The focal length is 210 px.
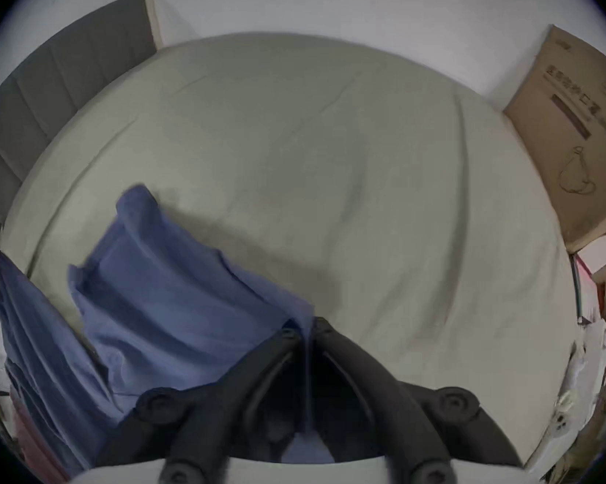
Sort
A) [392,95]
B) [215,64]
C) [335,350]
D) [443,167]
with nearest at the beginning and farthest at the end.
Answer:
[335,350] → [443,167] → [392,95] → [215,64]

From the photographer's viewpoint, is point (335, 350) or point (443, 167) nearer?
point (335, 350)

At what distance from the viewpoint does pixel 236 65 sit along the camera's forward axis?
1.014ft

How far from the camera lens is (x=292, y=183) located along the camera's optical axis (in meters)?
0.186

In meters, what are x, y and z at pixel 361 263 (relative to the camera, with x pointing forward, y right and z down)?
(0.160, 0.046, 0.017)

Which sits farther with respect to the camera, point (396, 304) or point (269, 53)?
point (269, 53)

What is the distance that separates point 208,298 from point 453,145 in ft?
1.201

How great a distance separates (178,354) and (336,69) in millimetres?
488

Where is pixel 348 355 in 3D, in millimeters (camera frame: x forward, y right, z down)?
(72, 17, 44)

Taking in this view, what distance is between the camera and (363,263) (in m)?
0.160

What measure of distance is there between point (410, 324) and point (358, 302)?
1.86 inches

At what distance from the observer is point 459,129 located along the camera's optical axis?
0.266 metres

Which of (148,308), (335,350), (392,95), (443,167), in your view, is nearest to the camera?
(335,350)

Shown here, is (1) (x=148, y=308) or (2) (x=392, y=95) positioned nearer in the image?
(1) (x=148, y=308)

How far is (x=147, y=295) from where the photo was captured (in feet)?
0.447

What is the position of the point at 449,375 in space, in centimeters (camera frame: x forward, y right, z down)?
(12.3, 12.2, 11.4)

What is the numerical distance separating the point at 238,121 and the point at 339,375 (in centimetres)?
27.0

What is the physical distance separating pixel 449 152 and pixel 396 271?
211 mm

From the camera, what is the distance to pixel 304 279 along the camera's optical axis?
0.501 feet

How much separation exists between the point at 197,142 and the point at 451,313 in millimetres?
316

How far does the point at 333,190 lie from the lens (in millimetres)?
186

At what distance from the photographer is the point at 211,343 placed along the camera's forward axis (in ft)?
0.426

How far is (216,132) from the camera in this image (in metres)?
0.214
